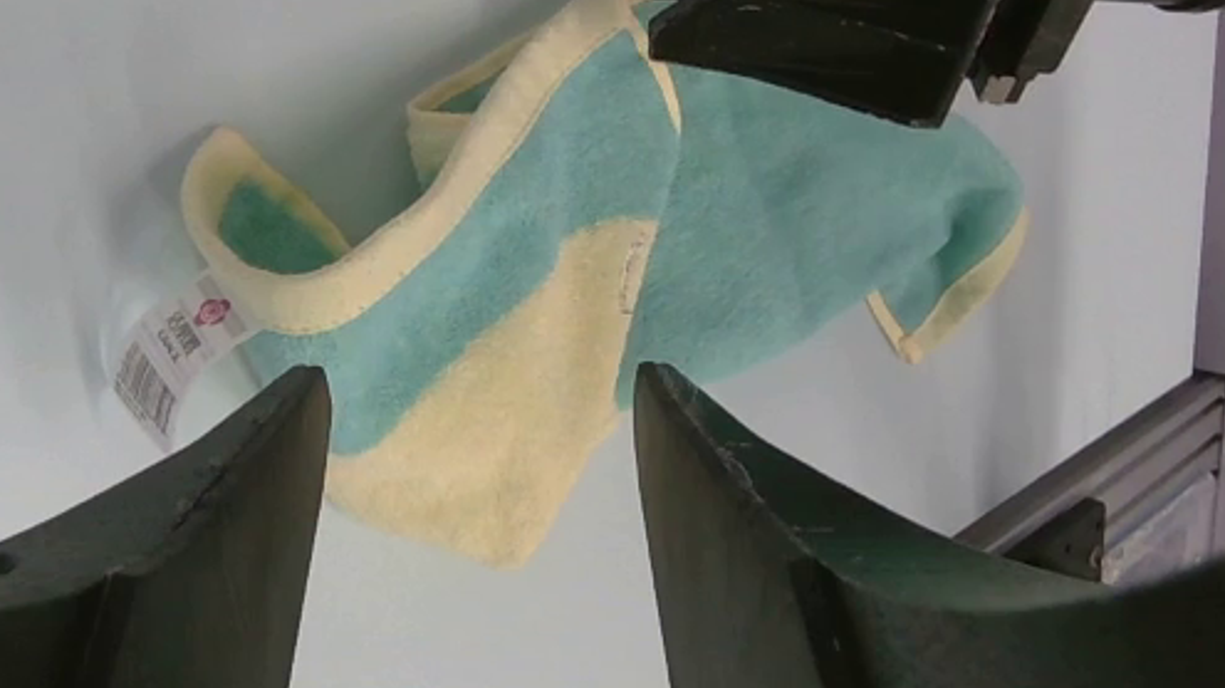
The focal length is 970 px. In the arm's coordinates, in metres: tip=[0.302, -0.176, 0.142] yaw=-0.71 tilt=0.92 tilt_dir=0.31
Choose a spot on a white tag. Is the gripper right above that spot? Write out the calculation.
White tag: at (196, 327)
Going straight down, the gripper lands at: (264, 303)
Error right in the image ≈ -0.010 m
Error up in the image ≈ -0.007 m
Image right, in the arm's axes = (cos(yaw), sin(yaw)) = (cos(-0.71), sin(-0.71)) = (0.758, -0.652)
Image up, in the arm's axes = (-sin(yaw), cos(yaw)) = (0.652, 0.758)
Move = error right · image right + error up · image up = -0.010 · (0.758, -0.652) + (-0.007) · (0.652, 0.758) = (-0.012, 0.001) m
Goal = tip + move = (0.302, -0.176) + (-0.012, 0.001) = (0.290, -0.175) m
Length of the move = √((-0.012)² + 0.001²) = 0.012 m
Lined up (within 0.02 m)? 0.012 < 0.02, so yes
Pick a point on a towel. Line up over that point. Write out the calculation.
Towel: at (619, 209)
Going straight down, the gripper lands at: (264, 303)
Error right in the image ≈ 0.124 m
Error up in the image ≈ 0.014 m
Image right, in the arm's axes = (cos(yaw), sin(yaw)) = (cos(-0.71), sin(-0.71)) = (0.758, -0.652)
Image up, in the arm's axes = (-sin(yaw), cos(yaw)) = (0.652, 0.758)
Move = error right · image right + error up · image up = 0.124 · (0.758, -0.652) + 0.014 · (0.652, 0.758) = (0.103, -0.070) m
Goal = tip + move = (0.302, -0.176) + (0.103, -0.070) = (0.405, -0.246) m
Length of the move = √(0.103² + (-0.070)²) = 0.125 m
Already lined up (within 0.02 m)? 0.125 ≥ 0.02, so no
